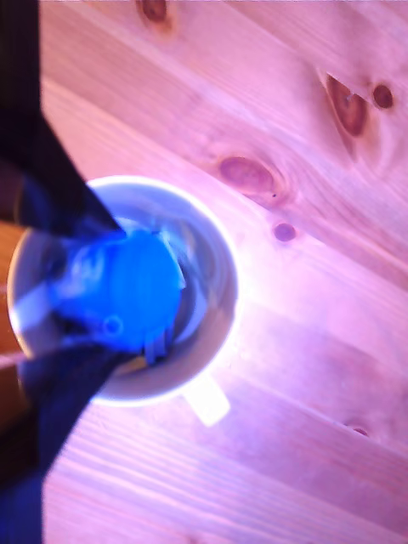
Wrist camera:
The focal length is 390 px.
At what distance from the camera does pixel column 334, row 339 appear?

23.6 centimeters

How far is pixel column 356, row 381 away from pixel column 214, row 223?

15.6 centimeters

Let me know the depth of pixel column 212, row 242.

15.5 centimeters

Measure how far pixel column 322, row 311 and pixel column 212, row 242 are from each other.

11.1 centimeters

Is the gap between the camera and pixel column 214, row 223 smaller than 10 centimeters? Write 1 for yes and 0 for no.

0

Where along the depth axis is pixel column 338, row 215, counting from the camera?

23.8 centimeters

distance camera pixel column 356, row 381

23.9 centimeters

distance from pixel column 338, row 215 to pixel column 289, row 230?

3.3 centimeters

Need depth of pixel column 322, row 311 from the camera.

23.5 centimeters

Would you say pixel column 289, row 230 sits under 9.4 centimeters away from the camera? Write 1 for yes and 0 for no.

0

